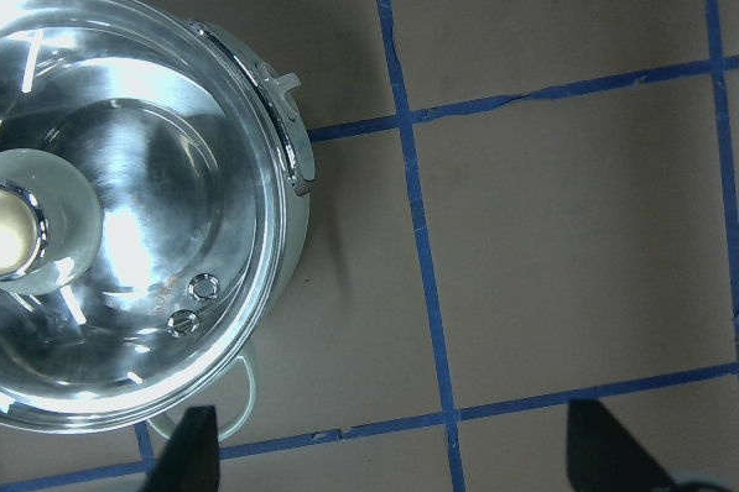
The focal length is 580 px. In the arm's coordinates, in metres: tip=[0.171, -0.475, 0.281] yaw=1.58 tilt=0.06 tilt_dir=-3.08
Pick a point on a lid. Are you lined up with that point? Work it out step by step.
Lid: at (83, 330)
Where the gripper would land: (363, 263)
Offset right in the picture ≈ -0.182 m
Offset up in the picture ≈ -0.028 m
Picture right, in the arm's axes = (cos(yaw), sin(yaw)) = (cos(1.58), sin(1.58)) = (-0.009, 1.000)
Picture up, in the arm's axes = (-sin(yaw), cos(yaw)) = (-1.000, -0.009)
Move = offset right × picture right + offset up × picture up = -0.182 × (-0.009, 1.000) + (-0.028) × (-1.000, -0.009) = (0.030, -0.182) m
New position = tip + move = (0.171, -0.475) + (0.030, -0.182) = (0.201, -0.657) m
Length of the move = √(0.030² + (-0.182)²) = 0.184 m
Lined up (within 0.02 m)? 0.184 ≥ 0.02, so no
